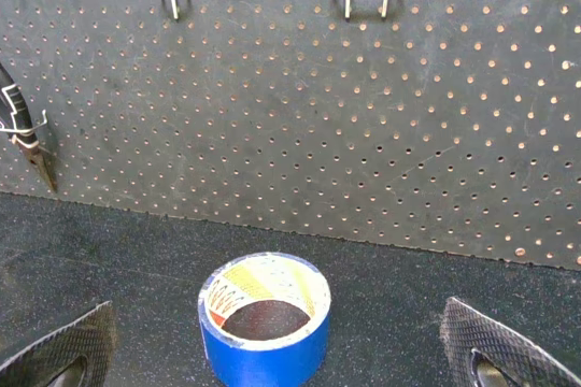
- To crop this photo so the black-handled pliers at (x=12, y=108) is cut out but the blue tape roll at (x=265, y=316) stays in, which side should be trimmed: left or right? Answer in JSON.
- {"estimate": "left"}
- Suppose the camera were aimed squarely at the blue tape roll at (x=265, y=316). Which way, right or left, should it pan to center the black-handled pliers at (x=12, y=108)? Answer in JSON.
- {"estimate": "left"}
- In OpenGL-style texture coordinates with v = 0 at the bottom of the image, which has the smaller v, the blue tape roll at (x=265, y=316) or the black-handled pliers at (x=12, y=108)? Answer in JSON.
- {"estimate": "the blue tape roll"}
